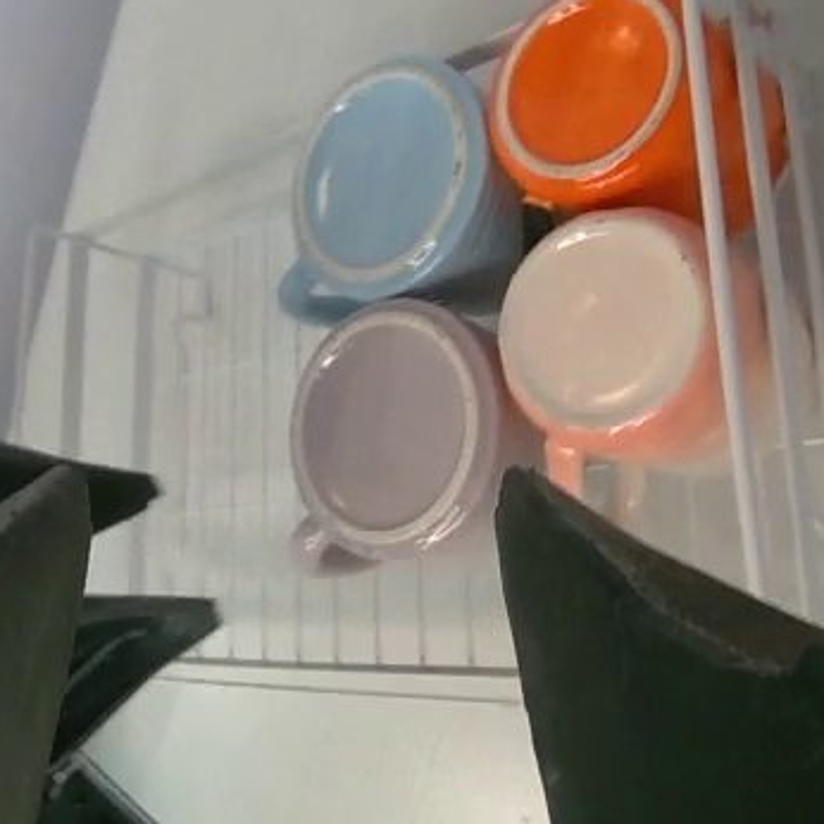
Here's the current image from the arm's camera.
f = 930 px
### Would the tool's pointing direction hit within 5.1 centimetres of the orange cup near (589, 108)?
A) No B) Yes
A

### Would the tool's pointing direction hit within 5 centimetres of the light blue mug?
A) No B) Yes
A

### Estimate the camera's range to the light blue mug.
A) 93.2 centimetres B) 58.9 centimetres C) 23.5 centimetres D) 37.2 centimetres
D

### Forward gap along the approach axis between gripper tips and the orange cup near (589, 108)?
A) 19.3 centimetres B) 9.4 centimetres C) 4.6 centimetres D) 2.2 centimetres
A

